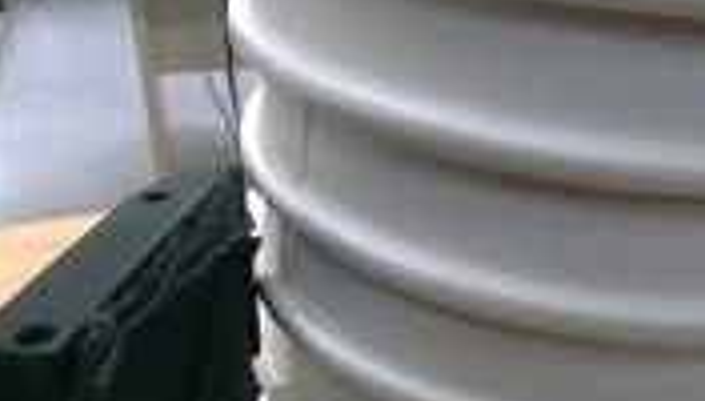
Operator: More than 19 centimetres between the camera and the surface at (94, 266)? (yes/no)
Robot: No
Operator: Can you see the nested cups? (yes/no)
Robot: Yes
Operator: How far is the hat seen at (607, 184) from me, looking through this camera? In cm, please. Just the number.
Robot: Hat not visible
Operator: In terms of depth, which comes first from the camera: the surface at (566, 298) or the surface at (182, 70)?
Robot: surface at (566, 298)
